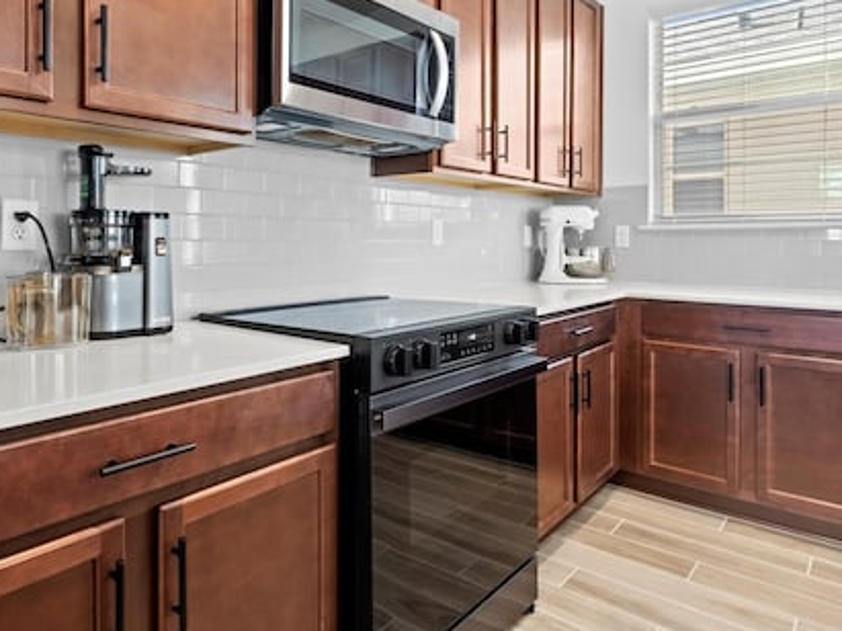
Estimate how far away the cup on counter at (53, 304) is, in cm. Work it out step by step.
Edge pixels: (5, 309), (90, 309)
Physical size ≈ 18.6 cm
Size in pixels = 90 − 5 = 85 px
Focal length ≈ 640 px
Depth = focal length × physical size ÷ size in pixels = 640 × 18.6 ÷ 85 = 140.0 cm
